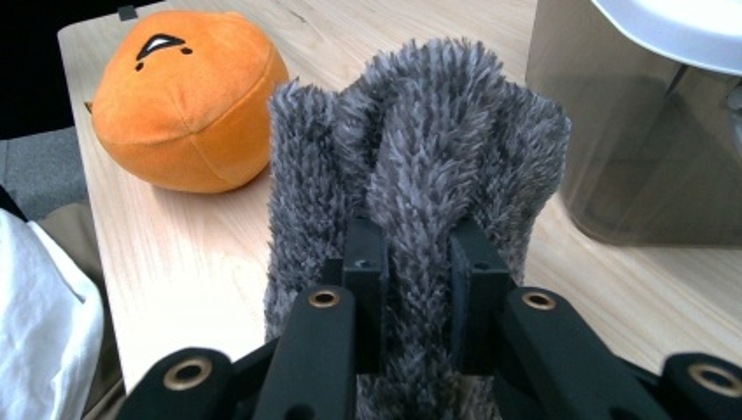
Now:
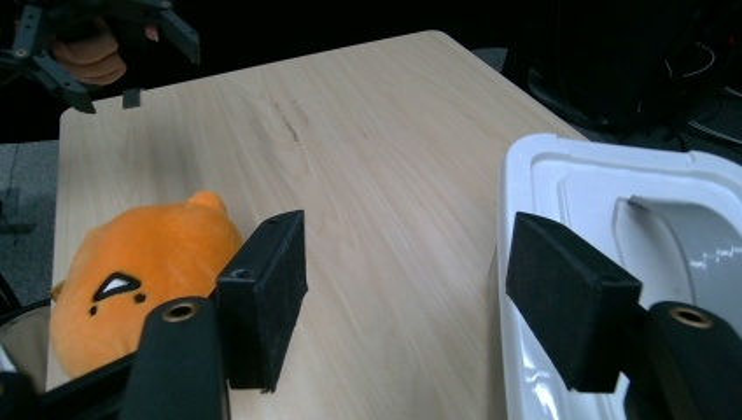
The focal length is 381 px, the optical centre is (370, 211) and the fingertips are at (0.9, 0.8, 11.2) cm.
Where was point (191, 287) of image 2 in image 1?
[236, 49]
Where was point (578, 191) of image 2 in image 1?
out of view
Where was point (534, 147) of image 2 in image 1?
out of view
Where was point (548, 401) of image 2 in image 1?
out of view
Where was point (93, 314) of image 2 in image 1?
[140, 68]
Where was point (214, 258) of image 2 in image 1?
[254, 36]
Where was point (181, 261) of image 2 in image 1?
[221, 32]
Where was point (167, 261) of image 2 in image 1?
[208, 30]
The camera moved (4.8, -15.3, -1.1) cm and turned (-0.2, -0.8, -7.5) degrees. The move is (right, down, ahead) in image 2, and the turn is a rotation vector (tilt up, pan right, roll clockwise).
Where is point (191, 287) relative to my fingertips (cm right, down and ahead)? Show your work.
Match in image 1: (236, 49)
Lens distortion: small
Corrected for the turn = (236, 49) rotated by (0.2, 0.8, 7.5) degrees = (264, 32)
Disparity in y = 32 - 287 = -255 px
Pixels from centre = 32 - 211 = -179 px
Depth = (focal length * move down - pixels from centre * move ahead) / disparity = (381 * (-15.3) - (-179) * (-1.1)) / (-255) = (-5829.3 - 196.9) / (-255) = -6026.2 / (-255) = 23.6 cm
Right of the camera = (x - centre x) * depth / focal length = (191 - 370) * 23.6 / 381 = -11.1 cm
Down from the camera = (y - centre y) * depth / focal length = (287 - 211) * 23.6 / 381 = 4.7 cm
Offset = (right, down, depth) - fingertips = (-11.1, 4.7, 23.6) - (0.9, 0.8, 11.2) = (-12.0, 3.9, 12.4) cm
Between the fingers? no
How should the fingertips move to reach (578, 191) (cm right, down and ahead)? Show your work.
Match in image 1: out of view, so can't triangulate
Depth ~ 23.9 cm
Right of the camera ~ 13.2 cm
Down from the camera ~ -1.2 cm
Offset = (right, down, depth) - fingertips = (13.2, -1.2, 23.9) - (0.9, 0.8, 11.2) = (12.3, -2.0, 12.7) cm
Between the fingers? no
